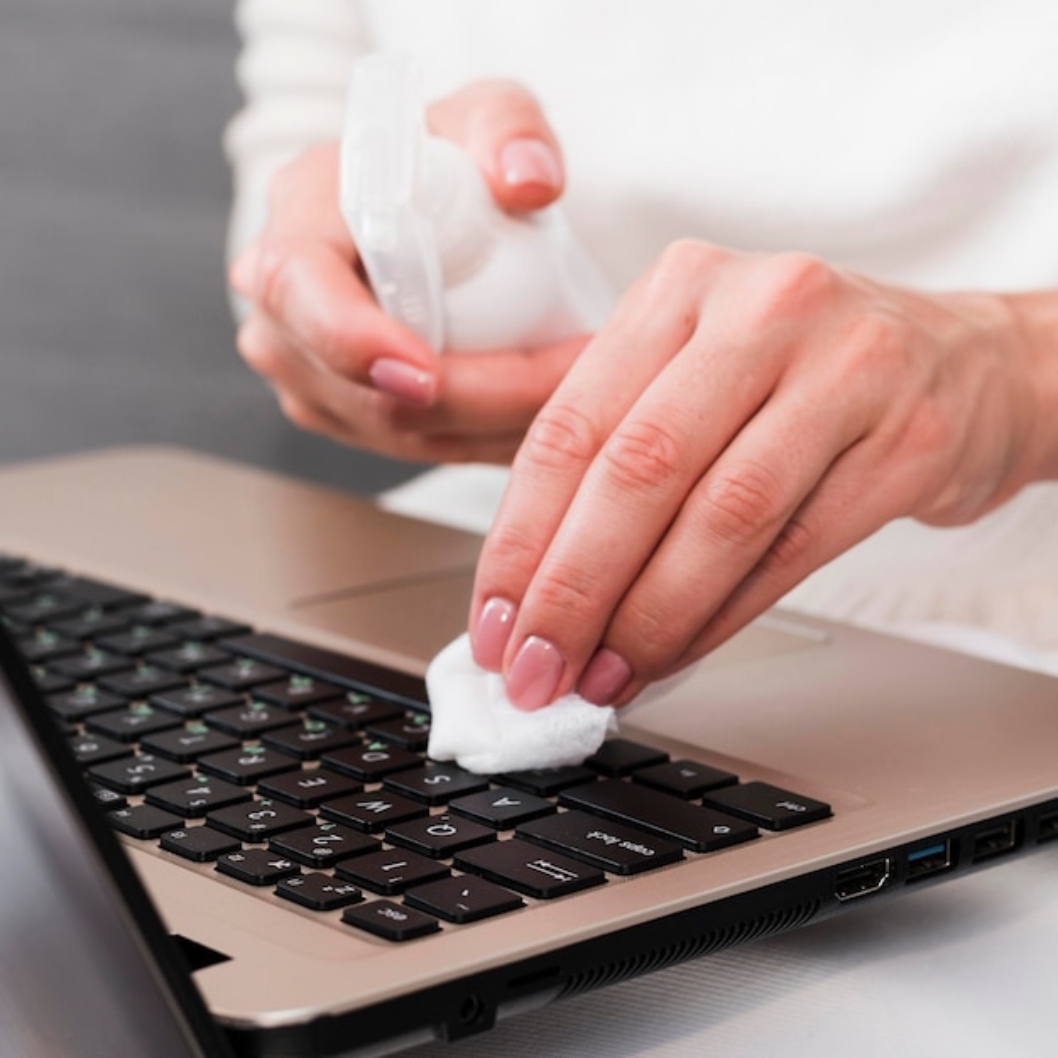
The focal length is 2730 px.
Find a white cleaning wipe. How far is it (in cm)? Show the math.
Location: (501, 724)
Endpoints: (430, 698), (597, 747)
Size in the image = √((597 − 430)² + (747 − 698)²) = 174 px
Physical size ≈ 3.4 cm
Depth = focal length × physical size ÷ size in the image = 2730 × 3.4 ÷ 174 = 53.3 cm
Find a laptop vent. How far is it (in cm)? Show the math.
Location: (690, 948)
Endpoints: (561, 989), (818, 908)
Size in the image = √((818 − 561)² + (989 − 908)²) = 269 px
Physical size ≈ 4.8 cm
Depth = focal length × physical size ÷ size in the image = 2730 × 4.8 ÷ 269 = 48.7 cm
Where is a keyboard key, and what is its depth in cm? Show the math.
Location: (659, 815)
Endpoints: (567, 790), (754, 837)
Size in the image = √((754 − 567)² + (837 − 790)²) = 193 px
Physical size ≈ 3.6 cm
Depth = focal length × physical size ÷ size in the image = 2730 × 3.6 ÷ 193 = 50.9 cm
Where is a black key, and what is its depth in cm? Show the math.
Location: (332, 666)
Endpoints: (223, 639), (425, 693)
Size in the image = √((425 − 223)² + (693 − 639)²) = 209 px
Physical size ≈ 4.7 cm
Depth = focal length × physical size ÷ size in the image = 2730 × 4.7 ÷ 209 = 61.4 cm
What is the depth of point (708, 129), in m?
0.86
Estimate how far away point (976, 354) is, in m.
0.59
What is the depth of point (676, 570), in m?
0.54
